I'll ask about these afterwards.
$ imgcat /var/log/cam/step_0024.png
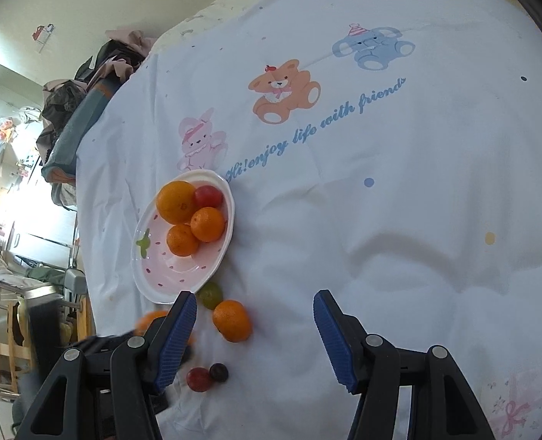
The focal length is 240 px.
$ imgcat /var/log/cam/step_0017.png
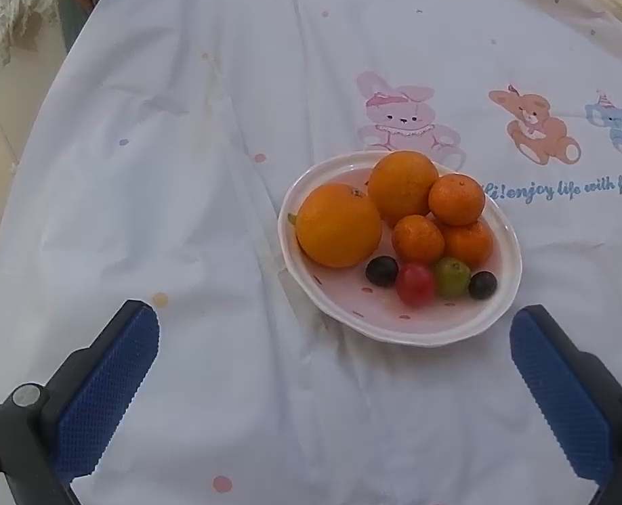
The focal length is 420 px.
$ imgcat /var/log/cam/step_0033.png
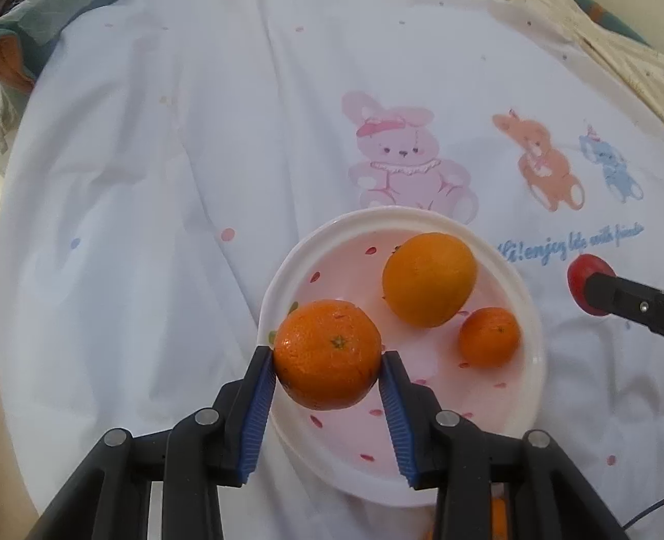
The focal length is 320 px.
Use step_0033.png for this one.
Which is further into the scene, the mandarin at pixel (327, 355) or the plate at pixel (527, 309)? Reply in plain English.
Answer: Looks like the plate.
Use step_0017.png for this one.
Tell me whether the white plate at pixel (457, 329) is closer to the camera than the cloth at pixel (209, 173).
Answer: yes
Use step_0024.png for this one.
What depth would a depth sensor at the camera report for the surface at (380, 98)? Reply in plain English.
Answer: 23.1 centimeters.
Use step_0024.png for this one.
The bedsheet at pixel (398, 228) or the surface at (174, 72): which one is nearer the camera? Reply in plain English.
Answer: Going with the bedsheet at pixel (398, 228).
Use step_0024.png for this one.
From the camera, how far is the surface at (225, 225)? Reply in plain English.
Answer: 28.4 centimeters or so.
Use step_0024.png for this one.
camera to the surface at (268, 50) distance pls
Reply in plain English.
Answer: 36.7 centimeters.
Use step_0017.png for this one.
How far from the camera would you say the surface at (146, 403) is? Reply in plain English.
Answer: 22.6 centimeters.
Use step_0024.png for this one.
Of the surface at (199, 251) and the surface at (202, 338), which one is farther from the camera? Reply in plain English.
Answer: Farther: the surface at (199, 251)
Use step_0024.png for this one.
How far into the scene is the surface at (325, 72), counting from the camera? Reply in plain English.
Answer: 28.6 centimeters or so.
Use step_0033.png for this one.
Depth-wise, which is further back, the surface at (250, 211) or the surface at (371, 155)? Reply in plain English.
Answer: The farther one is the surface at (371, 155).
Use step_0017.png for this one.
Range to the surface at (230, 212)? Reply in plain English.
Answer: It's 32.0 centimeters away.
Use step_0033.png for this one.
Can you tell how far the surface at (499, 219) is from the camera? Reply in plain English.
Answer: Depth: 24.6 centimeters.
